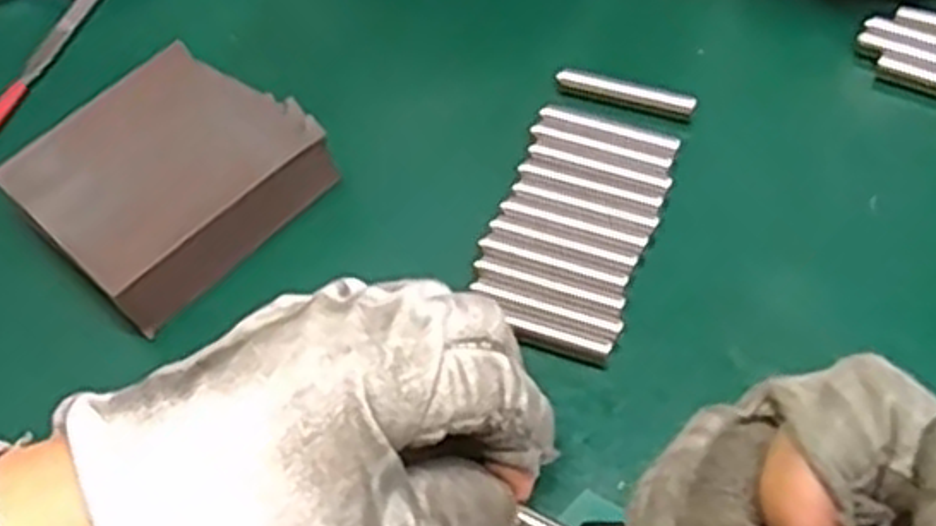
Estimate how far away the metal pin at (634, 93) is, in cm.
35.8
